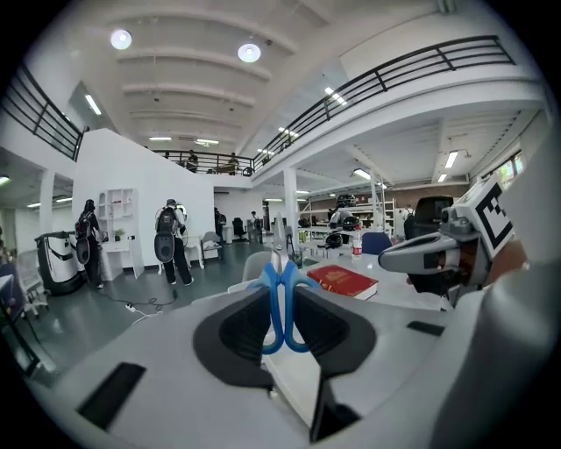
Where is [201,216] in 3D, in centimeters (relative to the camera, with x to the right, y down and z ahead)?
(-196.8, -19.3, 299.8)

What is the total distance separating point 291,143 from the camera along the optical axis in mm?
3447

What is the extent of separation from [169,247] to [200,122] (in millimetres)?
6382

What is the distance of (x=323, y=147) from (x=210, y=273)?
3362 millimetres

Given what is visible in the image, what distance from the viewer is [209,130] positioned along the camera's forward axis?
5500mm

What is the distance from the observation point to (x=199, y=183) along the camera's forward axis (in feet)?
9.630

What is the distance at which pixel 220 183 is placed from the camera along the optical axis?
4.421 metres

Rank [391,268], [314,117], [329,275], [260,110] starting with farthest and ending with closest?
[260,110] → [314,117] → [329,275] → [391,268]

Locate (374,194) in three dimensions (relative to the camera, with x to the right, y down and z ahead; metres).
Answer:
(1.448, -0.459, 1.773)

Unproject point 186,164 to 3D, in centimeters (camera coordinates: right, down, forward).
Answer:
(-353.5, -223.5, 411.4)

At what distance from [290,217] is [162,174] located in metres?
3.290

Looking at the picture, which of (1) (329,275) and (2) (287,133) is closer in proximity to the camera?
(1) (329,275)

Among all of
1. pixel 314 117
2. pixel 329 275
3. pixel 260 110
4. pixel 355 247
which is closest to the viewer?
pixel 329 275

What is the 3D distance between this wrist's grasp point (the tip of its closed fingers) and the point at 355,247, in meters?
0.881

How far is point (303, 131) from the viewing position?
3159mm

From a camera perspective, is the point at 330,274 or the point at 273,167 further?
the point at 273,167

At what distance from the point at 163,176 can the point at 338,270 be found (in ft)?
12.166

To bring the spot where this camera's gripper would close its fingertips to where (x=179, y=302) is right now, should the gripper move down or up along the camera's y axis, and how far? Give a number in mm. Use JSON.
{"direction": "down", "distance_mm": 1018}

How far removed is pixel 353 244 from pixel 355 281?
435 millimetres

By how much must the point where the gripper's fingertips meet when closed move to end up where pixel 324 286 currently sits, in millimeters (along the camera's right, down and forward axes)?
(168, 196, 377)

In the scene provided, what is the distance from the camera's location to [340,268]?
0.603 m

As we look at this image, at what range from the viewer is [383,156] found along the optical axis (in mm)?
2867

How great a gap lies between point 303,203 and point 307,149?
2181mm

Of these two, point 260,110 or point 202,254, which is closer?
point 202,254

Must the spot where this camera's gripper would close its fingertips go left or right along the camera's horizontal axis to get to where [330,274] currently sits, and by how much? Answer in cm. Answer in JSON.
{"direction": "right", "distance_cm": 21.8}

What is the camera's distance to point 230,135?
6.289 meters

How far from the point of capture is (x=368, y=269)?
0.661 metres
